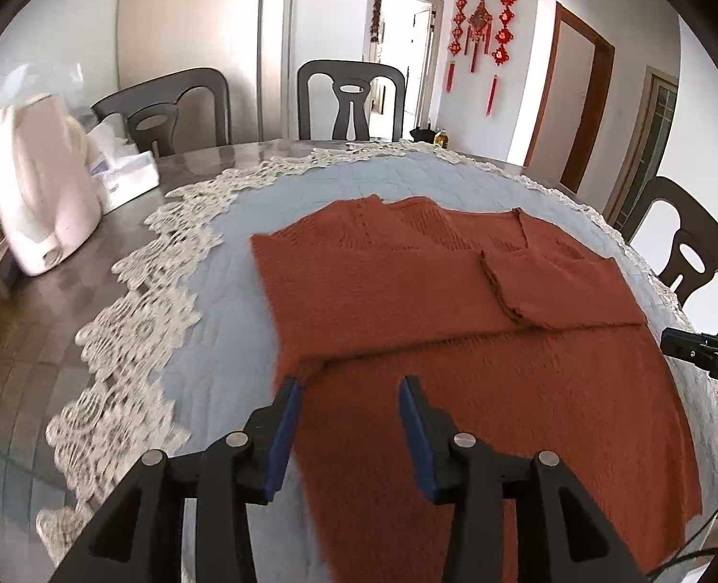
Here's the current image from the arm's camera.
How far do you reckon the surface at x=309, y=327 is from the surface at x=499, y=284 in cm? 14.5 centimeters
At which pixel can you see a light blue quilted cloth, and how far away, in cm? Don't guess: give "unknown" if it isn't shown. x=219, y=360, 14.9 centimeters
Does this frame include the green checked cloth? Nope
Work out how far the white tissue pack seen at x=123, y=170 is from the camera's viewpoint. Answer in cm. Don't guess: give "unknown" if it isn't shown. 27.2 centimeters
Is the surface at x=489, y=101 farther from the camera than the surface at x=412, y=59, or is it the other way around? The surface at x=412, y=59
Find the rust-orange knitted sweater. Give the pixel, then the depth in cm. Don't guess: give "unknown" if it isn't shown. x=448, y=341, 16.4 centimeters
